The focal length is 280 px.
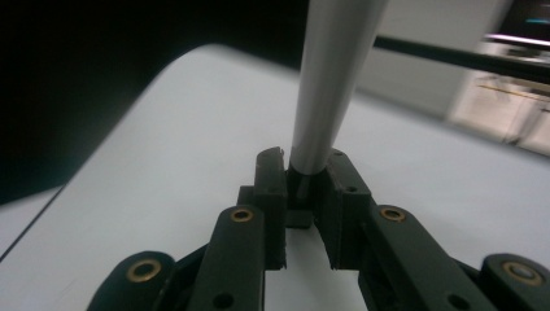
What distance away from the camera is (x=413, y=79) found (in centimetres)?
133.3

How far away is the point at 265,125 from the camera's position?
0.475 feet

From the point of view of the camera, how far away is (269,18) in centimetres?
108.2

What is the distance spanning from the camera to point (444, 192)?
0.327ft

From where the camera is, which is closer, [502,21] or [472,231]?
[472,231]

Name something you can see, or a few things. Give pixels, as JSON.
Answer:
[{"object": "slim grey marker", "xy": [327, 83]}]

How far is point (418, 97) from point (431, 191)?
56.41 inches

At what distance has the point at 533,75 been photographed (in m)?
0.656

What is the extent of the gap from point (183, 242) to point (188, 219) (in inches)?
0.43

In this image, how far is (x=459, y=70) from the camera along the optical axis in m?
1.249

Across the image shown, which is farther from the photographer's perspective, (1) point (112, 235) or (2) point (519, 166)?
(1) point (112, 235)

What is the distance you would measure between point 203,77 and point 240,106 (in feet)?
0.147

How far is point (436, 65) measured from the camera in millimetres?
1274

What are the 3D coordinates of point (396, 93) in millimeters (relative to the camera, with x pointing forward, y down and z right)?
(1392, -304, 603)

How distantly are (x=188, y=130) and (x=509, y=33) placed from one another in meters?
1.466

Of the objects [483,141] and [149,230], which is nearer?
[483,141]

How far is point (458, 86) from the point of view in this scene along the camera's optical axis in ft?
4.165

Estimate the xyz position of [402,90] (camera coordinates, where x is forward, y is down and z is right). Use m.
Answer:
(1.370, -0.318, 0.625)
